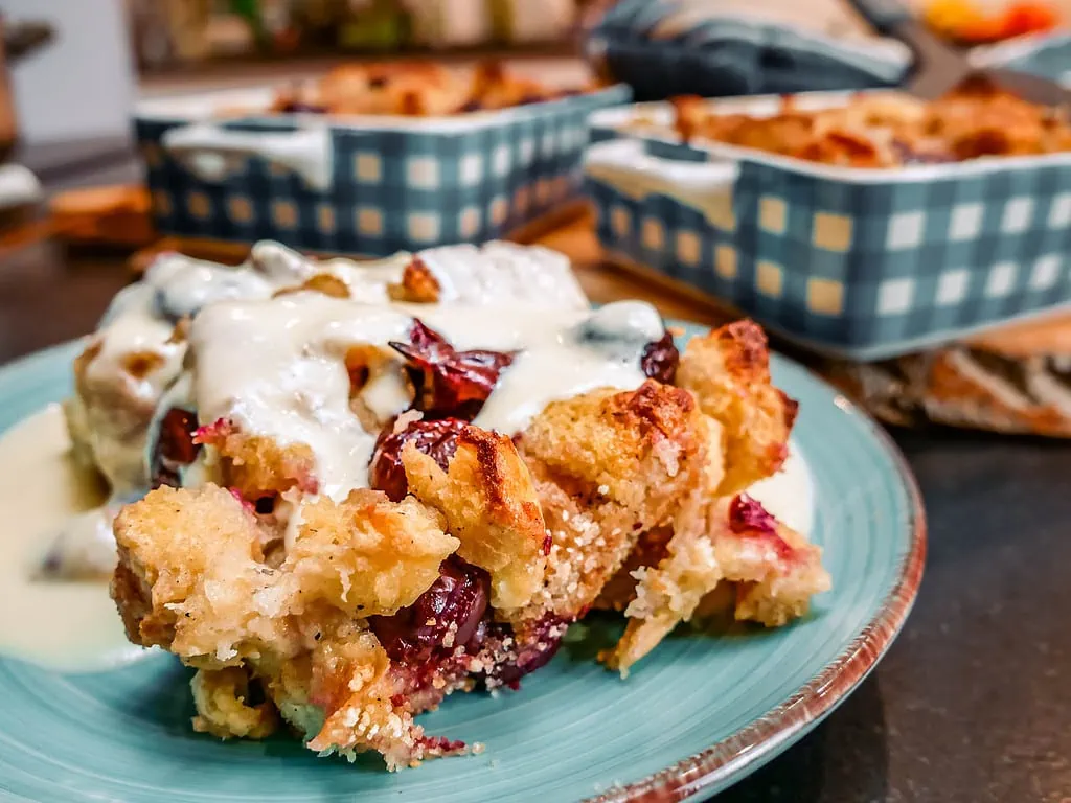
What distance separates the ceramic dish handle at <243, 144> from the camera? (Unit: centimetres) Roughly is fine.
57
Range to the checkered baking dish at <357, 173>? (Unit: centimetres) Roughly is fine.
59
